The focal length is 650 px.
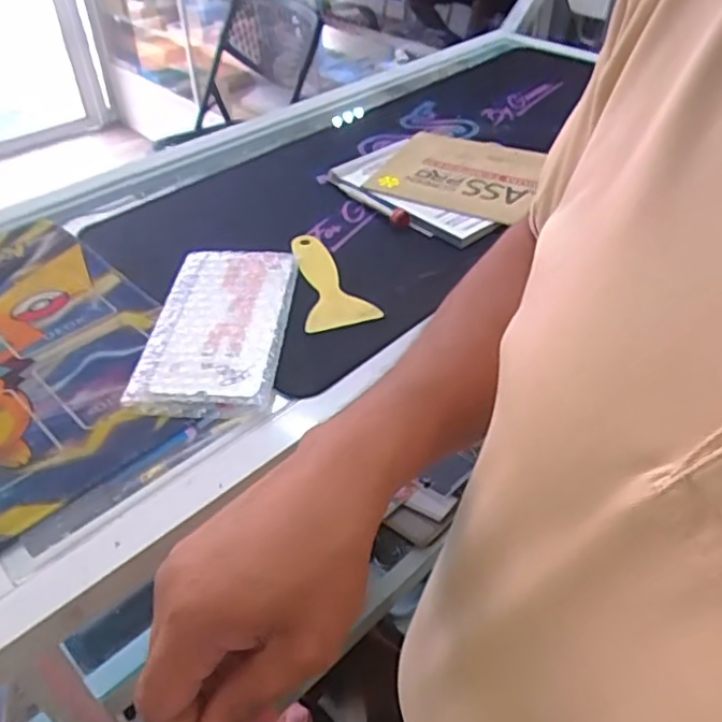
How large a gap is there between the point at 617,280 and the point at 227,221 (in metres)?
0.493

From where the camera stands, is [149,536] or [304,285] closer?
[149,536]

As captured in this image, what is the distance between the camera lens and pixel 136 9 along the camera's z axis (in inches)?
89.20

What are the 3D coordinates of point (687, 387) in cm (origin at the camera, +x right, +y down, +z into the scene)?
(8.7, 0.7, 17.2)

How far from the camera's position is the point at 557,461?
0.699ft

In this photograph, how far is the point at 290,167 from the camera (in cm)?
63.6

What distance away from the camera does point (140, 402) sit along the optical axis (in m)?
0.396

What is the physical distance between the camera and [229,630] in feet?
0.840

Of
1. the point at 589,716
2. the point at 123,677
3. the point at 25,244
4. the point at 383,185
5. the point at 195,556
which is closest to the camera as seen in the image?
the point at 589,716

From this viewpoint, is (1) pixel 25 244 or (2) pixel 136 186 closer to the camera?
(1) pixel 25 244

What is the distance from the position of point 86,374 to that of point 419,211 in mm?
301

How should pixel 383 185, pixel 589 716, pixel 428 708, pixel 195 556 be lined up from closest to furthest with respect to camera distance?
pixel 589 716, pixel 195 556, pixel 428 708, pixel 383 185

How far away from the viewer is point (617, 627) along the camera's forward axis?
19.2 cm

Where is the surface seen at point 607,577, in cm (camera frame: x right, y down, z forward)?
(7.4, 6.5, 19.4)

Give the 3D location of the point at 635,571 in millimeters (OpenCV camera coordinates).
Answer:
(78, 60, 185)

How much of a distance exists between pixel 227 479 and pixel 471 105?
577mm

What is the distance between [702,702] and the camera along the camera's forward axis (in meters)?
0.167

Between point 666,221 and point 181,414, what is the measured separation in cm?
29.5

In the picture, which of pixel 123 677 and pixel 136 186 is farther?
pixel 136 186

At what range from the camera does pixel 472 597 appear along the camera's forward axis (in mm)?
272

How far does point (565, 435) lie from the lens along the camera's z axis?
0.210 m

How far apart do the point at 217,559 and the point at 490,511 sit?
112 mm

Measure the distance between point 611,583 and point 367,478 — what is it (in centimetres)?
11.9
